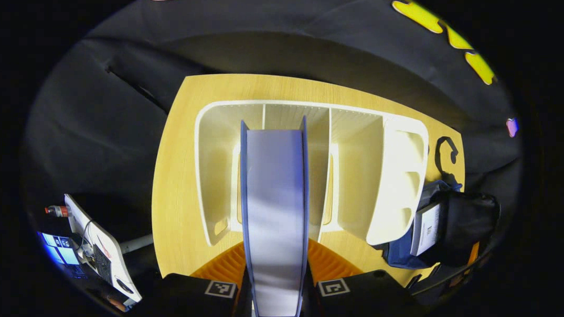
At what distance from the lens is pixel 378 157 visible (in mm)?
213

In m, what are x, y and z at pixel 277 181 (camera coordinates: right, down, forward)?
(-0.003, 0.017, 0.106)

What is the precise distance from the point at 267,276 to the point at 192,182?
0.324 meters

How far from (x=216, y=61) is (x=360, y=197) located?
0.494 metres

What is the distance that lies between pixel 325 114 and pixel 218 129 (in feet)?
0.524

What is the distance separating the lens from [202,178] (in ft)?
0.647

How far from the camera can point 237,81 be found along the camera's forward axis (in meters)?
0.397

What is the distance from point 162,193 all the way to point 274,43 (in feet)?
1.547

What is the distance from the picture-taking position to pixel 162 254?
292mm

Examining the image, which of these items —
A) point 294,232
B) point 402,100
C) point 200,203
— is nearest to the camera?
point 294,232

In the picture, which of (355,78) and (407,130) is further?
(355,78)

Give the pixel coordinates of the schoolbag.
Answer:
(468,219)

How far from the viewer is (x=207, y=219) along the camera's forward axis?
0.660 ft

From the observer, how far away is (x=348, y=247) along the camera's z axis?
33.5 centimetres

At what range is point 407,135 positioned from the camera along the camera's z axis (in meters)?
0.203

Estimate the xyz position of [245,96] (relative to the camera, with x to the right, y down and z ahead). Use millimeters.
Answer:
(-90, -180, 390)

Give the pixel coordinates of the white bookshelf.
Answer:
(310, 135)

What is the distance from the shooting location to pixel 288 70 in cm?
38.3

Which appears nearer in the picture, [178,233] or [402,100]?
[178,233]
